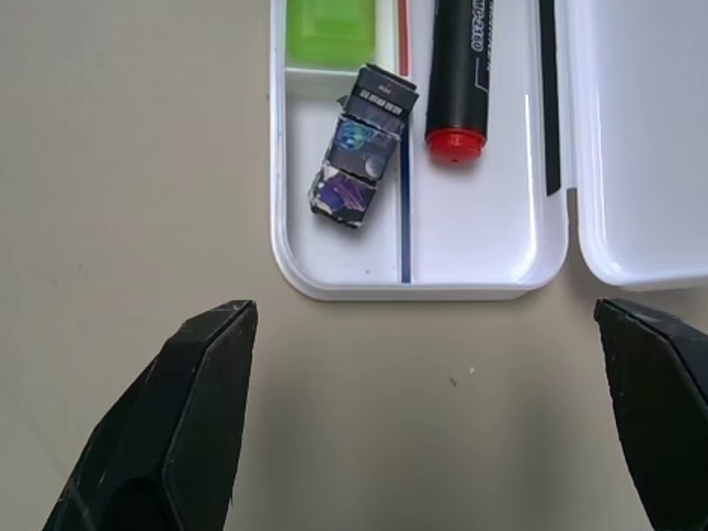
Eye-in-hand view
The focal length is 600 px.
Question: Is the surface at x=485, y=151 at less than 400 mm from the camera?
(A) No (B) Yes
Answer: B

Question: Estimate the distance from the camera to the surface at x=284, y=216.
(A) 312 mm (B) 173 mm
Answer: B

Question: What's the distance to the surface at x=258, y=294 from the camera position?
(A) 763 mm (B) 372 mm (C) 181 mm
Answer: C

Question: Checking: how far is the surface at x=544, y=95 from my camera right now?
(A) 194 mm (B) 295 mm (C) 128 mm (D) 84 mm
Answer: A

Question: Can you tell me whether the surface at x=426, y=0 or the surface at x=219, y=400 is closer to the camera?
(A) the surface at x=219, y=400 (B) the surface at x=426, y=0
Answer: A

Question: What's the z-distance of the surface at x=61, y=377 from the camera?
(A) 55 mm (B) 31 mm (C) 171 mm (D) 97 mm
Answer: C

